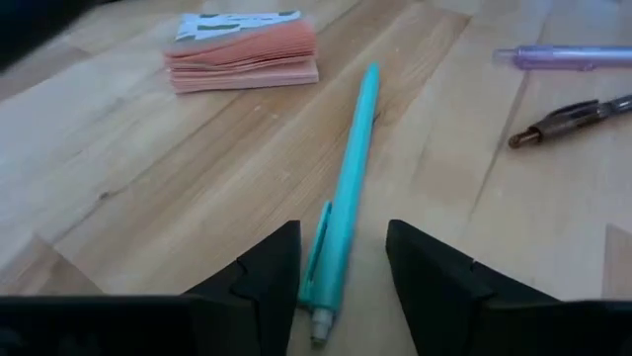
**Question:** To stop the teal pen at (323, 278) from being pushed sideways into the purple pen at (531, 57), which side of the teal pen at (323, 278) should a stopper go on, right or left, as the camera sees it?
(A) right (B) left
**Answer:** A

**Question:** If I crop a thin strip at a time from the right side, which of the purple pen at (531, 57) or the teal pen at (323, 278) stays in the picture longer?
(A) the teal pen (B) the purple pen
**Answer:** A

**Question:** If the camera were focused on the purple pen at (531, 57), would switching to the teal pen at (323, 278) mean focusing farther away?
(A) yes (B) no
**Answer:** B

